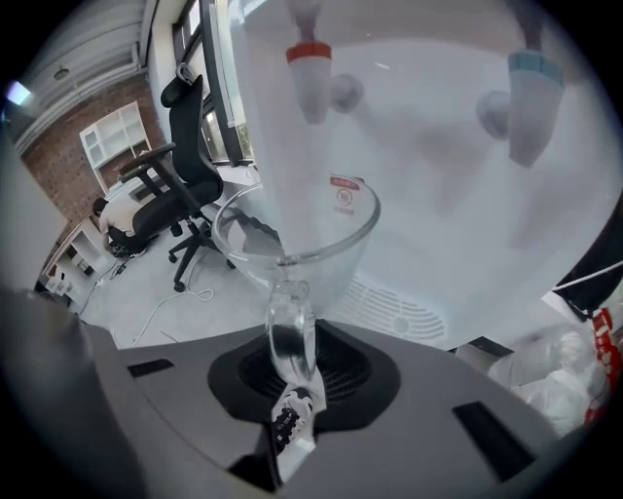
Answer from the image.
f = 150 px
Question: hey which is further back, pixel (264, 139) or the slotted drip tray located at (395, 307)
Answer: the slotted drip tray located at (395, 307)

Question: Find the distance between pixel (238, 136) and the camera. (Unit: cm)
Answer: 107.9 cm

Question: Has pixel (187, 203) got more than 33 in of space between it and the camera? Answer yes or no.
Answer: no

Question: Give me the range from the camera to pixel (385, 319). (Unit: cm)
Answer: 16.6 cm

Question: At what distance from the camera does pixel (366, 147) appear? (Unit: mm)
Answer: 96 mm

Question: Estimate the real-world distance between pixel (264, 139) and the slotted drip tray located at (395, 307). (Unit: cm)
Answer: 24.4 cm

